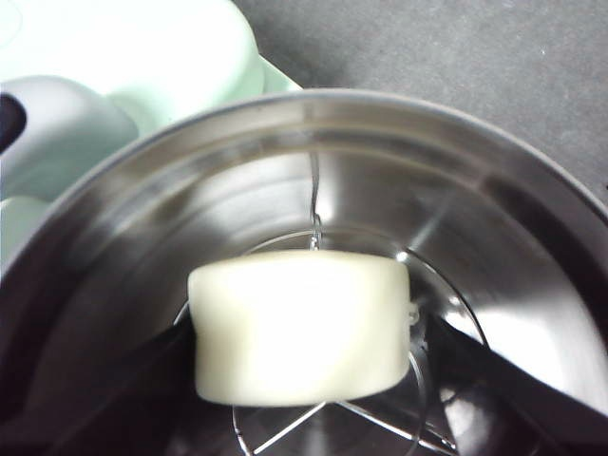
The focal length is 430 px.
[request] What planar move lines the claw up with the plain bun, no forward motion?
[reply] That's 0.1 in left and 0.7 in up.
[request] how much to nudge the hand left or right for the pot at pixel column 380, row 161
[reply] 0.6 in right.
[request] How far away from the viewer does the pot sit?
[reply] About 4.1 in.
